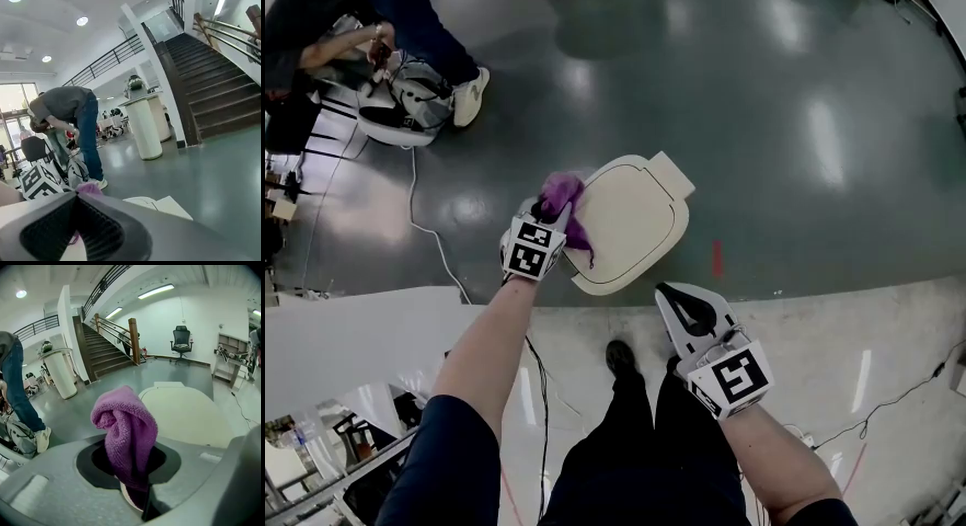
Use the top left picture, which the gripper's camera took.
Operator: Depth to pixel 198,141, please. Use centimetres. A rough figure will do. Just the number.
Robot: 161
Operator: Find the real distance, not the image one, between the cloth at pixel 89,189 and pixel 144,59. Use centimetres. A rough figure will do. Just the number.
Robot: 558
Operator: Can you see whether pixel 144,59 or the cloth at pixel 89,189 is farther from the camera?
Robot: pixel 144,59
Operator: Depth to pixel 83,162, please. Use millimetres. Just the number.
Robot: 1281
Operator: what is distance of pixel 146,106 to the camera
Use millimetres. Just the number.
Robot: 1583
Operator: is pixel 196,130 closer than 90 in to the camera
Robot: yes
